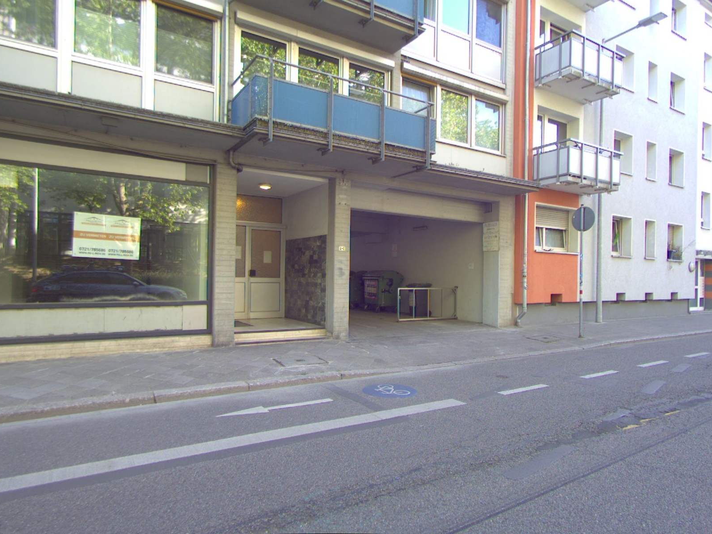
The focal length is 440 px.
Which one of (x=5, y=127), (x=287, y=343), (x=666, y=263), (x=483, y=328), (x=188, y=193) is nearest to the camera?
(x=5, y=127)

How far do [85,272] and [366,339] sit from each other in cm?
1544

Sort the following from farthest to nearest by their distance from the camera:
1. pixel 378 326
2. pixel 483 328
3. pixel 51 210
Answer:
pixel 51 210
pixel 483 328
pixel 378 326

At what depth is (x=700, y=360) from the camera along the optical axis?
333 inches

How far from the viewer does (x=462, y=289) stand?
44.4 ft

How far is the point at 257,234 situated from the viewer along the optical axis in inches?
435

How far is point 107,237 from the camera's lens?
716cm

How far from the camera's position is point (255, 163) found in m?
8.53

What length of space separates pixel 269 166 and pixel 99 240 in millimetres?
3342

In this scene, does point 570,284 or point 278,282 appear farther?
point 570,284

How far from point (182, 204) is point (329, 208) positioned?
3.36 meters

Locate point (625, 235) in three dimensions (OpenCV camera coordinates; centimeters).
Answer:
(937, -105, 1586)

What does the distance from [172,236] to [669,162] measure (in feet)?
61.6

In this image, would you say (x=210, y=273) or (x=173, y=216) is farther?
(x=173, y=216)

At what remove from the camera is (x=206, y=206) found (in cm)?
800

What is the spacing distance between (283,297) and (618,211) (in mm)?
11853

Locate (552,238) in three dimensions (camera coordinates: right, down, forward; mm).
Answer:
(6316, -893, 14535)

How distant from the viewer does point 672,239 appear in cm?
1797

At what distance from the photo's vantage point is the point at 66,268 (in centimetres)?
1830

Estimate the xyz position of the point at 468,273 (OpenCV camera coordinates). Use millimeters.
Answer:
(3356, 198, 13332)

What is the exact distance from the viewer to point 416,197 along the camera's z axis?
1146 centimetres

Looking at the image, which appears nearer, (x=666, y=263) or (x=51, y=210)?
(x=51, y=210)

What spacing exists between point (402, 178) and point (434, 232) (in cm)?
451
